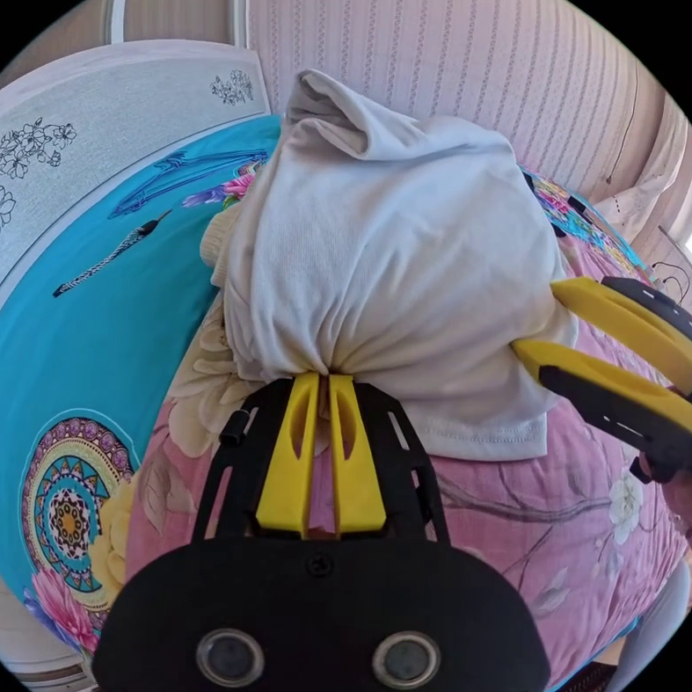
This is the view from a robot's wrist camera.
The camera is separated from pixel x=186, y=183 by 48.5 centimeters.
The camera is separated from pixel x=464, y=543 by 12.8 centimeters.
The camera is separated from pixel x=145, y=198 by 43.9 centimeters.
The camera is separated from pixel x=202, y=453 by 14.7 centimeters.
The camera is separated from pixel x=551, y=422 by 18.7 centimeters.
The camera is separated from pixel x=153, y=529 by 11.1 centimeters.
